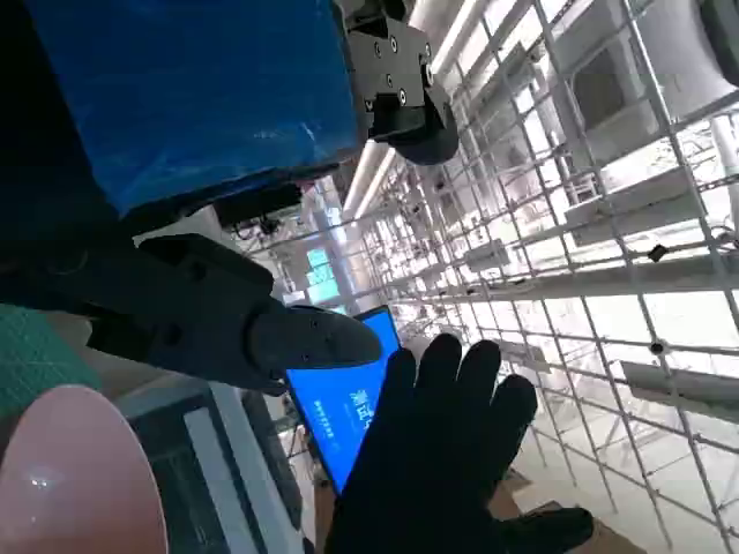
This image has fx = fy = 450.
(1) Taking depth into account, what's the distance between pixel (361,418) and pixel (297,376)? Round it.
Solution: 8 in
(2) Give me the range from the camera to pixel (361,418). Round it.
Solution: 47 in
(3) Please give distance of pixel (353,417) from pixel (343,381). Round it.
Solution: 4 in
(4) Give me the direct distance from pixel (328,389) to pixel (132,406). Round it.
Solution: 18 in
